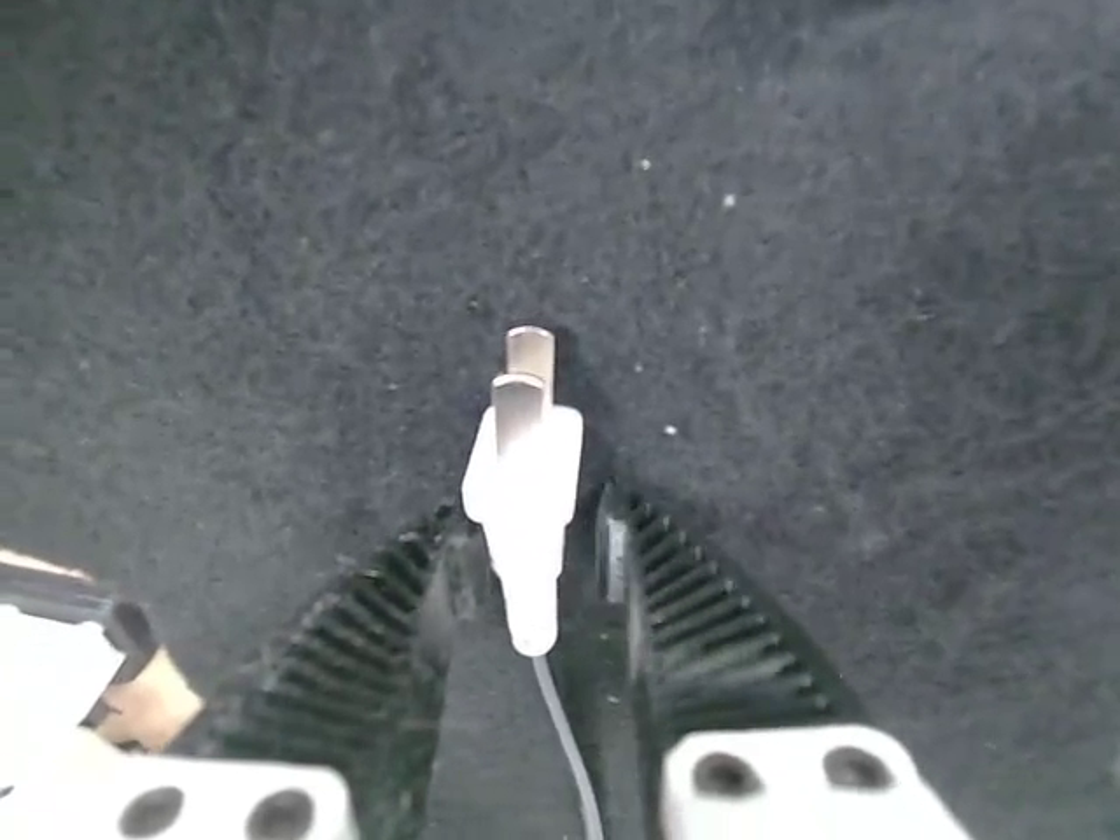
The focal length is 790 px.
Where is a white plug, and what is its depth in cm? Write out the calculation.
Location: (520, 473)
Edges: (462, 483), (575, 497)
Apparent span = √((575 - 462)² + (497 - 483)²) = 114 px
Real span ≈ 1.7 cm
Depth = focal length · real span / apparent span = 790 · 1.7 / 114 = 11.8 cm
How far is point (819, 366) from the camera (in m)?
0.114
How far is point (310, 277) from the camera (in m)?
0.112
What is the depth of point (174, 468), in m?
0.129
